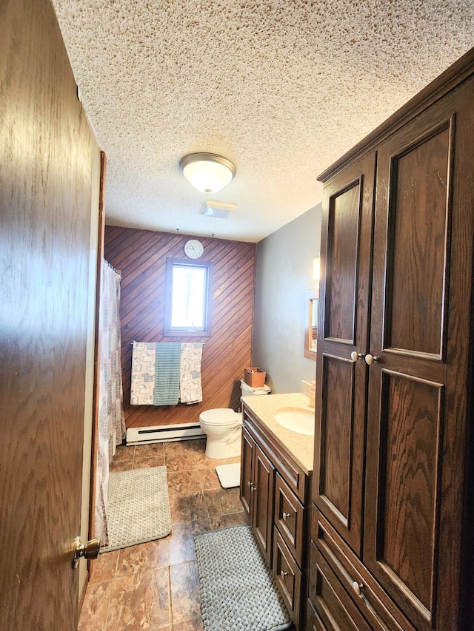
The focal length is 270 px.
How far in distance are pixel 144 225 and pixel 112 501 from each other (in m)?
2.63

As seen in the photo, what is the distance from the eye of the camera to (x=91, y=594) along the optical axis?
4.77ft

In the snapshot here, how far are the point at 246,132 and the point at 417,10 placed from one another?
755 millimetres

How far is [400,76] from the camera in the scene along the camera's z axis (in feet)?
3.32

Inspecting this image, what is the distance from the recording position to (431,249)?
0.68m

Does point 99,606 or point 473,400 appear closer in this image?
point 473,400

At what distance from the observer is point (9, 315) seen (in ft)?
1.18

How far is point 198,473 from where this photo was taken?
254 centimetres

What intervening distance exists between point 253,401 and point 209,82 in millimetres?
1864

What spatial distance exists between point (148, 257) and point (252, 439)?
2.33 m

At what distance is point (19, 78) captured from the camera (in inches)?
14.4

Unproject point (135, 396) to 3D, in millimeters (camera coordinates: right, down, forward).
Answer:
(-1139, 911, 2973)

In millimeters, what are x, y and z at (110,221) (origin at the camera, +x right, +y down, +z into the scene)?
(-1355, -1009, 2852)

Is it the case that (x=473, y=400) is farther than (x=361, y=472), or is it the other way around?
(x=361, y=472)

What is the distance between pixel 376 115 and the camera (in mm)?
1222

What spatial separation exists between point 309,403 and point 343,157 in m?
1.62

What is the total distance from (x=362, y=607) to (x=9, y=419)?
45.3 inches

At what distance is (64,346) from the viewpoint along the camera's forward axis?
59cm

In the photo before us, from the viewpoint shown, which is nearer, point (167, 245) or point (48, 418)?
point (48, 418)

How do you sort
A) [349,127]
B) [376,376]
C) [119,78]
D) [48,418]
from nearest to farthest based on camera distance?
[48,418] < [376,376] < [119,78] < [349,127]

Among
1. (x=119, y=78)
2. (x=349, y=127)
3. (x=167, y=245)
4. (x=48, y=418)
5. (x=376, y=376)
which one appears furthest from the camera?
(x=167, y=245)

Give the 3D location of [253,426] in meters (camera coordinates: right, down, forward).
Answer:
(0.11, 0.76, 1.81)

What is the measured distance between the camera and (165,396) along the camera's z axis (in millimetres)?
3078
